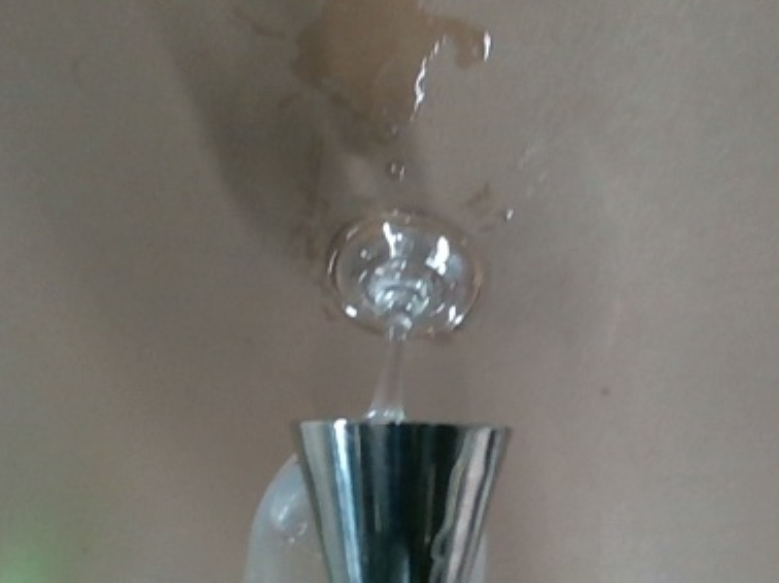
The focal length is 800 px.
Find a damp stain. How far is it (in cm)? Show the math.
Position in the image: (380, 50)
Endpoints: (352, 116), (419, 2)
Size in the image = √((419 − 352)² + (116 − 2)²) = 132 px
Real size ≈ 4.8 cm
Distance = focal length × real size / size in the image = 800 × 4.8 / 132 = 29.1 cm
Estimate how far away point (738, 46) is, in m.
0.27
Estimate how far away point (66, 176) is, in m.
0.33
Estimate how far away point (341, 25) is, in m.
0.28
